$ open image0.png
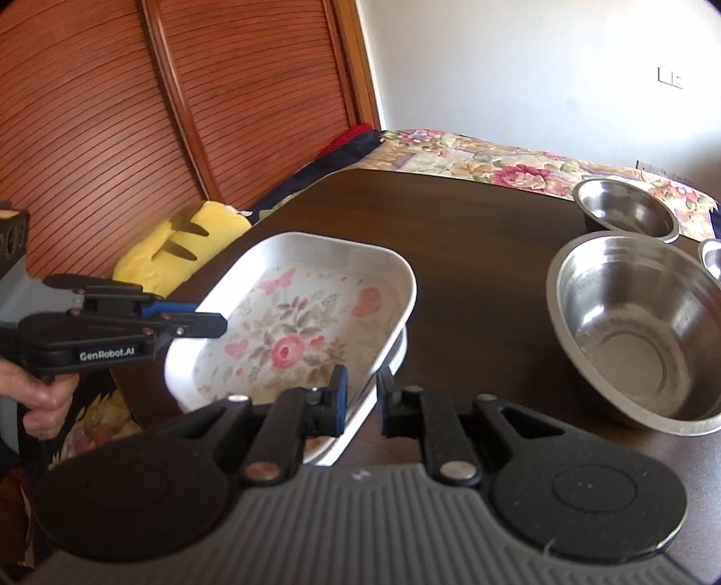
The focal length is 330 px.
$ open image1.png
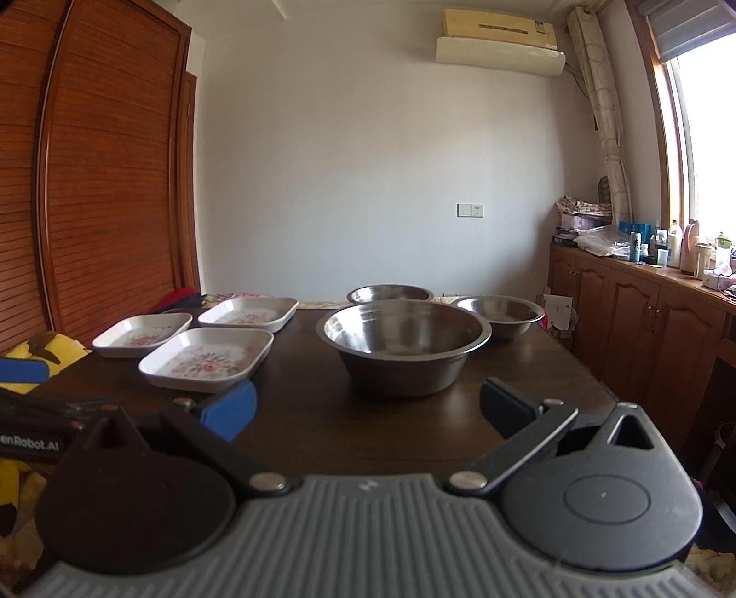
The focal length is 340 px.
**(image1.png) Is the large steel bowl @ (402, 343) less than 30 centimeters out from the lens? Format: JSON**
{"answer": false}

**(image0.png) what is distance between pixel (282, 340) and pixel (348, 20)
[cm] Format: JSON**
{"answer_cm": 231}

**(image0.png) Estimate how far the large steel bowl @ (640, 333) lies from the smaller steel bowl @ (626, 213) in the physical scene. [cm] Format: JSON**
{"answer_cm": 17}

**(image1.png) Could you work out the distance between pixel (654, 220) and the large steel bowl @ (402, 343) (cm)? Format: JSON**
{"answer_cm": 192}

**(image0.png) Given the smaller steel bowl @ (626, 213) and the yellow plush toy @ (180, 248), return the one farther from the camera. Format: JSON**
{"answer": "yellow plush toy"}

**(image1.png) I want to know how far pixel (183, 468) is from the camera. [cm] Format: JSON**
{"answer_cm": 5}

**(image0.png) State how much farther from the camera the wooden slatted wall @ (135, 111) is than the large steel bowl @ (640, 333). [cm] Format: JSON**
{"answer_cm": 40}

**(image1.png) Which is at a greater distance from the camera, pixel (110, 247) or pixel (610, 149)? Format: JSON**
{"answer": "pixel (610, 149)"}

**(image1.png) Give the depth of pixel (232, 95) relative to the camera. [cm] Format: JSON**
{"answer_cm": 203}

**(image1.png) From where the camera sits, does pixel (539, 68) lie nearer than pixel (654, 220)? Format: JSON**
{"answer": false}

